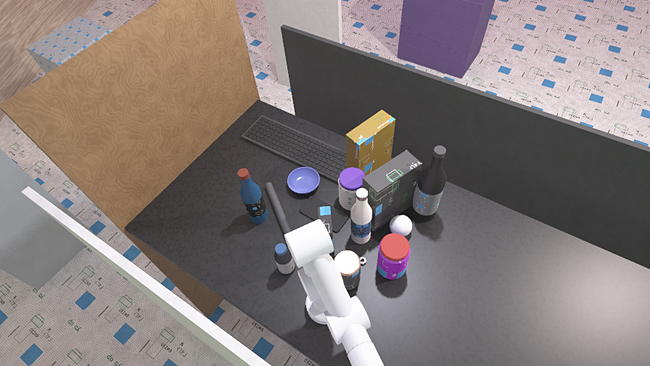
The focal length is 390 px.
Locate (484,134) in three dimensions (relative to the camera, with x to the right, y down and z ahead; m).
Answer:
(0.563, -0.170, 1.374)

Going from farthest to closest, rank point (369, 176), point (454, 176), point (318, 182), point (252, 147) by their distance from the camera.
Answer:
point (454, 176)
point (252, 147)
point (318, 182)
point (369, 176)

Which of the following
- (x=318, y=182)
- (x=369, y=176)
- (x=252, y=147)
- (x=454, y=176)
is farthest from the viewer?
(x=454, y=176)

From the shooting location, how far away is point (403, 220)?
1154mm

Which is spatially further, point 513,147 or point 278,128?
point 278,128

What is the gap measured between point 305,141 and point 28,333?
1.856 metres

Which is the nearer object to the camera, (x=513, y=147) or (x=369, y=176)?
(x=369, y=176)

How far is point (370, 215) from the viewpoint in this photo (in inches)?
42.63

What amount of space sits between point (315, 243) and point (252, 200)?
38.1cm

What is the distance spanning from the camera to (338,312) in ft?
2.852

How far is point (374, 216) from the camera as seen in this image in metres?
1.139

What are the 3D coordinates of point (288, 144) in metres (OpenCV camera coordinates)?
(-0.134, -0.142, 1.425)

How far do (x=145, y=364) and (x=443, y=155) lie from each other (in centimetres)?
178.1

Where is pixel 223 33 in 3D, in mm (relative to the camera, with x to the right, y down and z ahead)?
(-335, -493, 1291)

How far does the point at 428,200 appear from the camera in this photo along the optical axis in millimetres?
1125

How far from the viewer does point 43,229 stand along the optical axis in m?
2.051

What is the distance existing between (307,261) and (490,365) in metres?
0.550

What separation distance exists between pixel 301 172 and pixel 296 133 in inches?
7.34

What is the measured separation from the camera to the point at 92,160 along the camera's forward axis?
3.529 ft

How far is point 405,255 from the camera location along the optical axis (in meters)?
1.018

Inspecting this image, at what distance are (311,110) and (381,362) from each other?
1.266 m

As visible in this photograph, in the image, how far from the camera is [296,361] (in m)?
1.885

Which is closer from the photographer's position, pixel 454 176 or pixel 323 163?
pixel 323 163
